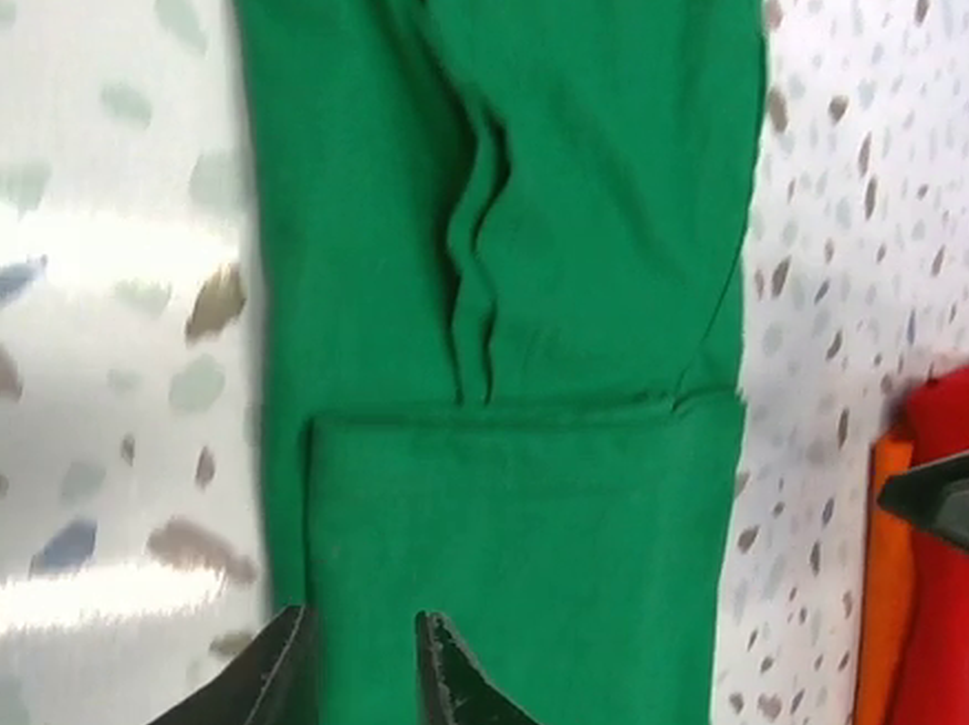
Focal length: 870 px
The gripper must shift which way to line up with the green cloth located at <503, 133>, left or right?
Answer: right
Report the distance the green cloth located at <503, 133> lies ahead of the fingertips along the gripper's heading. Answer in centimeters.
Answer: 14.7
